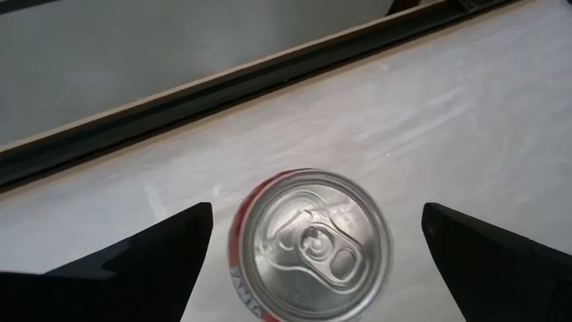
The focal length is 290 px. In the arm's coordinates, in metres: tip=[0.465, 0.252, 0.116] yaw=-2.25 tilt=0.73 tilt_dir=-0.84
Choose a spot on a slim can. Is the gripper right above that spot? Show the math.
Slim can: at (310, 249)
Spot straight below the gripper: (315, 214)
Error right in the image ≈ -0.003 m
Error up in the image ≈ -0.014 m
Image right, in the arm's axes = (cos(yaw), sin(yaw)) = (cos(-2.25), sin(-2.25)) = (-0.628, -0.778)
Image up, in the arm's axes = (-sin(yaw), cos(yaw)) = (0.778, -0.628)
Move = error right * image right + error up * image up = -0.003 * (-0.628, -0.778) + (-0.014) * (0.778, -0.628) = (-0.009, 0.011) m
Goal = tip + move = (0.465, 0.252) + (-0.009, 0.011) = (0.456, 0.263) m
Distance to move = sqrt((-0.009)^2 + 0.011^2) = 0.014 m
Lined up (within 0.02 m)? 0.014 < 0.02, so yes
